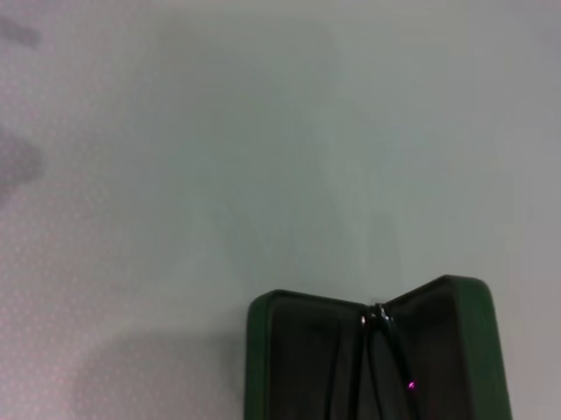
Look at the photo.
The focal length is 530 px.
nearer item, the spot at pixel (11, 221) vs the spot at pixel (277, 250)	spot at pixel (11, 221)
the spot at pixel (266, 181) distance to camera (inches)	9.6
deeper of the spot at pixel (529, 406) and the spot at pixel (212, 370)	spot at pixel (529, 406)
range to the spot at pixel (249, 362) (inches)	8.1
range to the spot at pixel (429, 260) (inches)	11.6
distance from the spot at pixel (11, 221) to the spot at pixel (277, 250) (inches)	4.1
